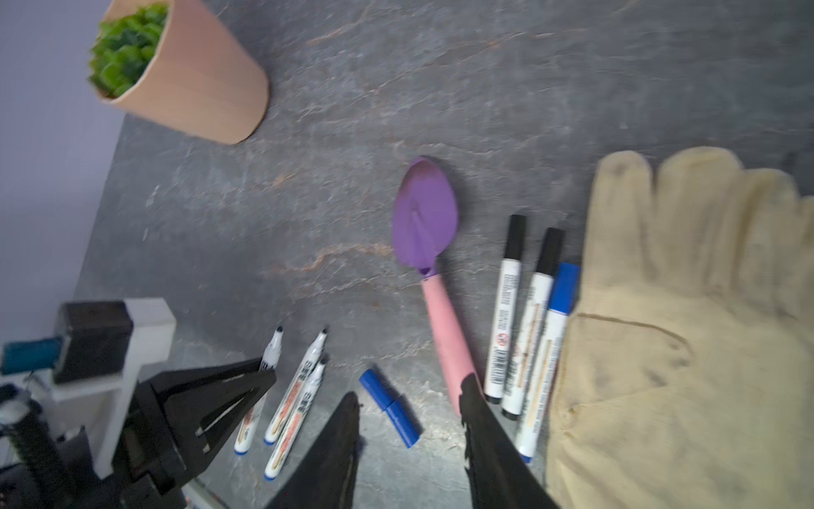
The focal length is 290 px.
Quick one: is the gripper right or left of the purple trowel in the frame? left
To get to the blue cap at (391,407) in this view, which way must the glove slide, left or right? left
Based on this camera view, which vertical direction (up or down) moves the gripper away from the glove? up
